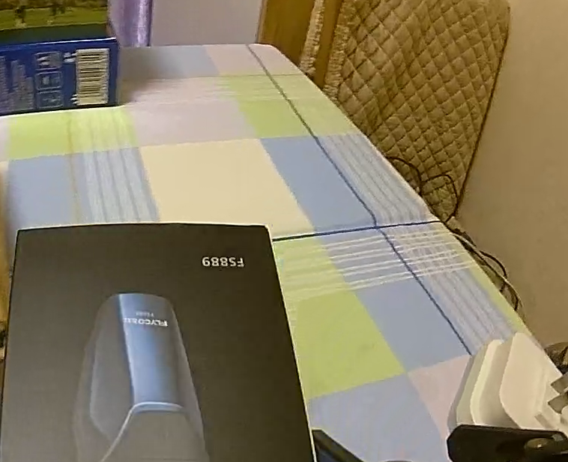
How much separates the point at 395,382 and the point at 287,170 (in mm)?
280

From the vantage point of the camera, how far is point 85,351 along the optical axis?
0.428ft

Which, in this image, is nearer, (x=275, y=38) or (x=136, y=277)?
(x=136, y=277)

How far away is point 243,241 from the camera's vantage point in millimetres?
166

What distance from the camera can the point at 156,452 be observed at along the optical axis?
11.6 centimetres

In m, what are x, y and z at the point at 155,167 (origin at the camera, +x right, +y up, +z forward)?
(-0.133, 0.068, 0.577)

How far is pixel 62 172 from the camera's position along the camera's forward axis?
539mm

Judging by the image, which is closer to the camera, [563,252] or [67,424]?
[67,424]

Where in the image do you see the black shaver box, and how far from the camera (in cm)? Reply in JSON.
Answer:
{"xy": [155, 382], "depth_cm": 12.7}

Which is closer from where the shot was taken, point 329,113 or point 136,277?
point 136,277

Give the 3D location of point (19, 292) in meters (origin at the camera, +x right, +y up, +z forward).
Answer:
(-0.070, -0.016, 0.137)

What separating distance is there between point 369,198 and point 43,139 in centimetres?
36.8

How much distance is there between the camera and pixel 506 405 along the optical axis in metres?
0.198

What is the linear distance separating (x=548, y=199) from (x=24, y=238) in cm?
102.3

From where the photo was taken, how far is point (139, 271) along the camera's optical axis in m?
0.149

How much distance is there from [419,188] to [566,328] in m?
0.406

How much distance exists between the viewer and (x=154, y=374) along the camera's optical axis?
12.9cm

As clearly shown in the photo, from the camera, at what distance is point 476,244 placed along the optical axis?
117.2cm
